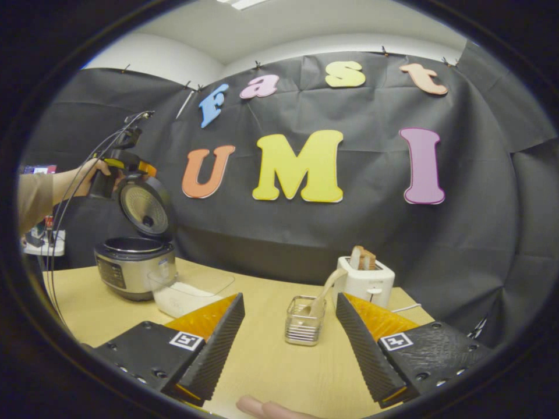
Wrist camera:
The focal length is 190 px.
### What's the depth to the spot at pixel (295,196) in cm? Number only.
68.3

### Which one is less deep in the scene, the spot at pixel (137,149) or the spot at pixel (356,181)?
spot at pixel (356,181)

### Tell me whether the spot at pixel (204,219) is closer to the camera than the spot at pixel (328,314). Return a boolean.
false

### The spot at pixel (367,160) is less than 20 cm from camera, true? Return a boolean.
false

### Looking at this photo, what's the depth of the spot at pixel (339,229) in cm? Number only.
60.4

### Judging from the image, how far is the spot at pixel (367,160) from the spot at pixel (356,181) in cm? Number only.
9.9

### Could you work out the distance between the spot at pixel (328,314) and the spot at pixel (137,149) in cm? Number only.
134.2

